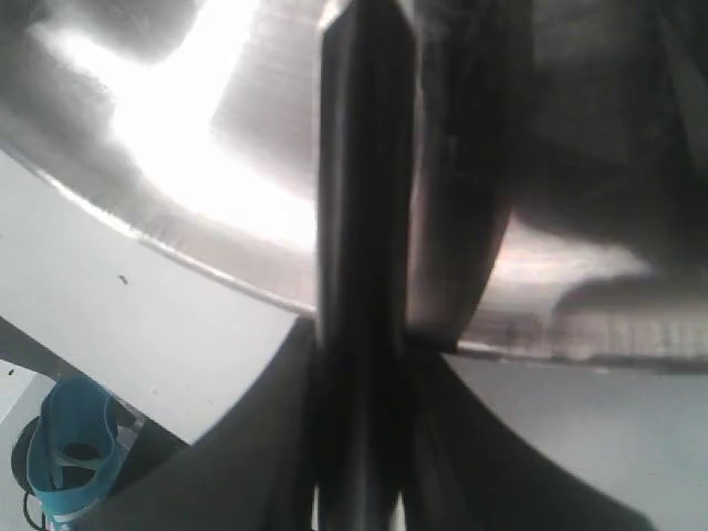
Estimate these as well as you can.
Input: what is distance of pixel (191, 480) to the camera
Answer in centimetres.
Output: about 6.2 cm
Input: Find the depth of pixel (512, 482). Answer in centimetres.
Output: about 6.2 cm
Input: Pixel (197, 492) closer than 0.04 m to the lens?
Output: no
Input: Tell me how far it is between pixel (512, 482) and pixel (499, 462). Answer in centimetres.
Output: about 0.4 cm
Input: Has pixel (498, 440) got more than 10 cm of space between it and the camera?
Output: no
